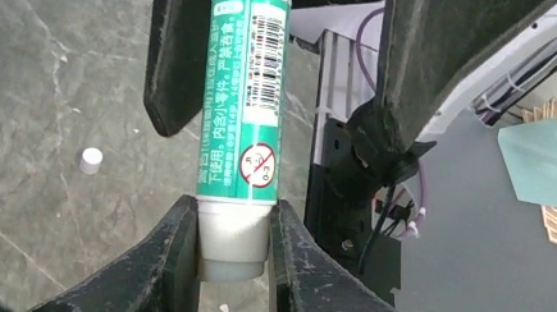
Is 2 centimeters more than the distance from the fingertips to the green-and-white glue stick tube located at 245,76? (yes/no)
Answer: no
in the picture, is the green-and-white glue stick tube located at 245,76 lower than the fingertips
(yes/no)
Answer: no
